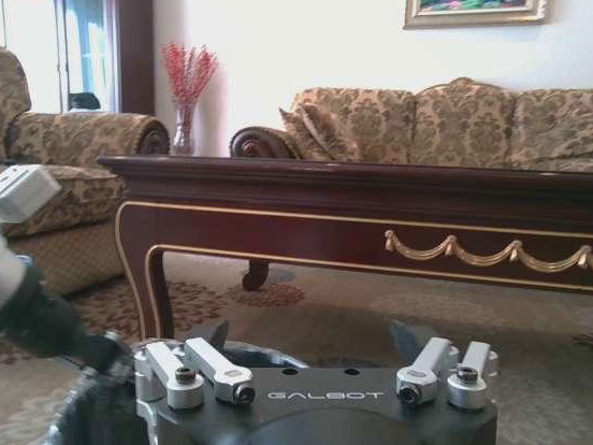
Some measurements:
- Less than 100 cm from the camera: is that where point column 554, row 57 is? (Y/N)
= N.
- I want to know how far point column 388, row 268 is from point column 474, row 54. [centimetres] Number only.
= 230.1
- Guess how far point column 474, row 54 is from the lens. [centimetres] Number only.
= 260.8
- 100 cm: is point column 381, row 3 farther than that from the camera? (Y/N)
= Y.
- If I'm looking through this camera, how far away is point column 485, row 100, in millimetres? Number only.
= 2379
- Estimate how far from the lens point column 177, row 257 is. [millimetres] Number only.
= 2126
